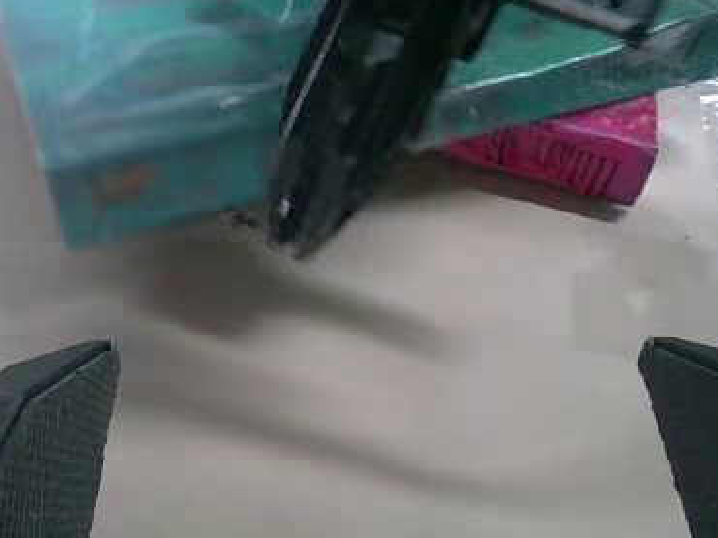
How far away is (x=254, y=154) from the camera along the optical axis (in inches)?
8.03

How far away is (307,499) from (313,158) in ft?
0.266

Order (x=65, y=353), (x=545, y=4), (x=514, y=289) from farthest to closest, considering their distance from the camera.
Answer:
1. (x=514, y=289)
2. (x=545, y=4)
3. (x=65, y=353)

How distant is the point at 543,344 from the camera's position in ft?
0.725

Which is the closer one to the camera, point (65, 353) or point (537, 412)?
point (65, 353)

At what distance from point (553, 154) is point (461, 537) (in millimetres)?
131

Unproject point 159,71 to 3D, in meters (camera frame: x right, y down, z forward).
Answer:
(-0.055, -0.054, 0.211)

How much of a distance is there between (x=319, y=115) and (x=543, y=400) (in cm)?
9.5

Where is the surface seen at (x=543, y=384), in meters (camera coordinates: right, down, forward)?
(0.050, 0.032, 0.211)

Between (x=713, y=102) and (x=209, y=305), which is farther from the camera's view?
(x=713, y=102)

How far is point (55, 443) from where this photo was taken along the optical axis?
77 millimetres

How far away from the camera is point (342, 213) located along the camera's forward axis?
0.194 m

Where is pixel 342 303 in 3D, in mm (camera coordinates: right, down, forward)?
(-5, 10, 222)

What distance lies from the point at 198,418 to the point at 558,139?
0.142 metres

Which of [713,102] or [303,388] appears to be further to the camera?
[713,102]

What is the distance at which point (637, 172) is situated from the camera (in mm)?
250

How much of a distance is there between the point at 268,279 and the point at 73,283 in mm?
56

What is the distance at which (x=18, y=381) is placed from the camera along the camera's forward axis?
3.10 inches

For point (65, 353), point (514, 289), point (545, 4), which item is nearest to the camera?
point (65, 353)

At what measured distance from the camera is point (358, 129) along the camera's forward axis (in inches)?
7.30

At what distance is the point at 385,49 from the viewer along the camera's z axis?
18.4 centimetres

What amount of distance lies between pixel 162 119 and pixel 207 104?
0.041 ft

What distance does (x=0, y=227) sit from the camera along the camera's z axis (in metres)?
0.230
